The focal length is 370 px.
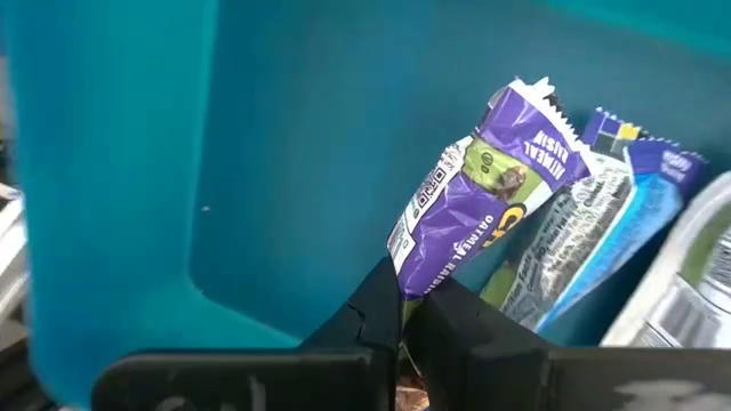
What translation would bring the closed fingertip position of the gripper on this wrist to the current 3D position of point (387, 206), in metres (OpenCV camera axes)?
(-0.003, -0.019, 0.032)

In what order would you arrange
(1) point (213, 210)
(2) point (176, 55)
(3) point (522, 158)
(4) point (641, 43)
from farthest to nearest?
(1) point (213, 210) → (2) point (176, 55) → (4) point (641, 43) → (3) point (522, 158)

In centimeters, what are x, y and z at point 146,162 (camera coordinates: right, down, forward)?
(-7.9, -1.6, 13.2)

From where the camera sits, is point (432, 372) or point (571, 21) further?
point (571, 21)

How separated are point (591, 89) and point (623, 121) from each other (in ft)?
0.044

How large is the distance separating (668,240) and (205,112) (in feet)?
0.556

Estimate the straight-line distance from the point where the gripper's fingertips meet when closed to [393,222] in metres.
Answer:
0.037

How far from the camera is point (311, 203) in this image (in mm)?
149

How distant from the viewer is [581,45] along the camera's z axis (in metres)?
0.109

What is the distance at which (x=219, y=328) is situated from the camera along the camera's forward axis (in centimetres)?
17.2

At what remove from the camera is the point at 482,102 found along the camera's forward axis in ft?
0.398

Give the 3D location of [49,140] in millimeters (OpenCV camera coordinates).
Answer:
(-83, -18, 97)

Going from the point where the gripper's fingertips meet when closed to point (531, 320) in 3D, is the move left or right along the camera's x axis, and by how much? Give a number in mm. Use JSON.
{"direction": "right", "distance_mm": 48}

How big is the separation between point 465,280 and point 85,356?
0.143 m

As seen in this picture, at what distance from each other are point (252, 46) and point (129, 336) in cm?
12.3

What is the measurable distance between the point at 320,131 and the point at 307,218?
0.036 metres

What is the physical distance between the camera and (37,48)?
0.086 m

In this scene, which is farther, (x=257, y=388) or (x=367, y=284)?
(x=367, y=284)

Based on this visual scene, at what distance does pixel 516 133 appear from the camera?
0.070m

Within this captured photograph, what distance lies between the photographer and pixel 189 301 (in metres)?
0.173

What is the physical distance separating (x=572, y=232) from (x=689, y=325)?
4.5cm

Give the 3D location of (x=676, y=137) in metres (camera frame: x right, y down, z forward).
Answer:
(0.093, -0.021, 0.111)

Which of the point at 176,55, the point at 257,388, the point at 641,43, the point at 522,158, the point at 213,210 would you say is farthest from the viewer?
the point at 213,210

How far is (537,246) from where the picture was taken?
5.08 inches

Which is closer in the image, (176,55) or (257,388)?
(257,388)

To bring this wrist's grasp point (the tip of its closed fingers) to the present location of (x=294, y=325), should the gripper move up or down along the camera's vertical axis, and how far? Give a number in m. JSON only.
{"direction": "down", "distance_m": 0.035}

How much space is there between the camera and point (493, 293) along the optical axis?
0.469 ft
